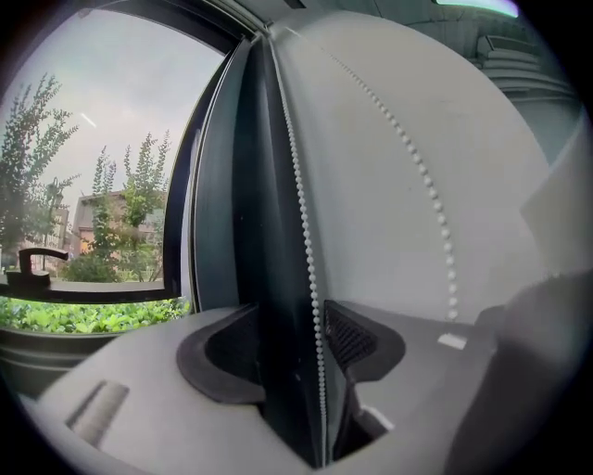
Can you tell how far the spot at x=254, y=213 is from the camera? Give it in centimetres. 11
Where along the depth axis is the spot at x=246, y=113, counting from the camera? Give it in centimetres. 13
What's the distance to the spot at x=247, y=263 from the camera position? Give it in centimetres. 11
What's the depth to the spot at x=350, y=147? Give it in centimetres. 11
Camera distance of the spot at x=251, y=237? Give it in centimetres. 11
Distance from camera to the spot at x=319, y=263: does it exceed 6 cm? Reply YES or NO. YES
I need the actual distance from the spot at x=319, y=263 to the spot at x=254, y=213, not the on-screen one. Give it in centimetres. 7
